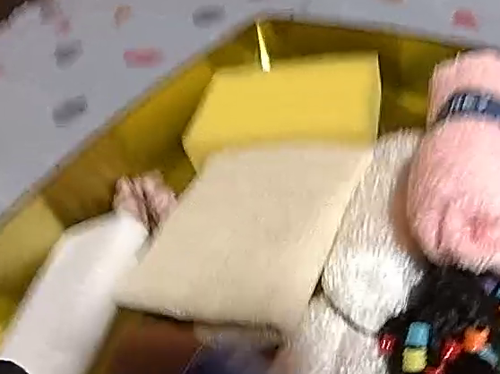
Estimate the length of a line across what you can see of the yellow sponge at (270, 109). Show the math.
True span ≈ 10.4 cm
Edge pixels: (190, 122), (380, 92)
Span in pixels = √((380 − 190)² + (122 − 92)²) = 192 px
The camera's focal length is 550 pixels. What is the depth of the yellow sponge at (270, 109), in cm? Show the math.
Distance = focal length × true span / span in pixels = 550 × 10.4 / 192 = 29.8 cm
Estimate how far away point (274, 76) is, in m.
0.310
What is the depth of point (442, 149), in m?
0.187
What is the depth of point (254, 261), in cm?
21.0
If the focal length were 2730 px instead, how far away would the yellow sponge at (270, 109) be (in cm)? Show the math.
Distance = focal length × true span / span in pixels = 2730 × 10.4 / 192 = 147.9 cm
